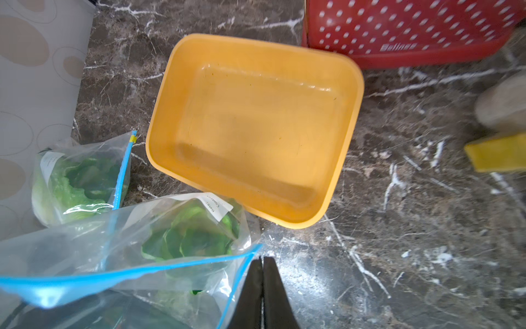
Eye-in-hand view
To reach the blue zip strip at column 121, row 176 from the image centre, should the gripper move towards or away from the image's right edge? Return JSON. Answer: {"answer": "away from"}
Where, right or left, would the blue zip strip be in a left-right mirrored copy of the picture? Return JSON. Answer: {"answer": "right"}
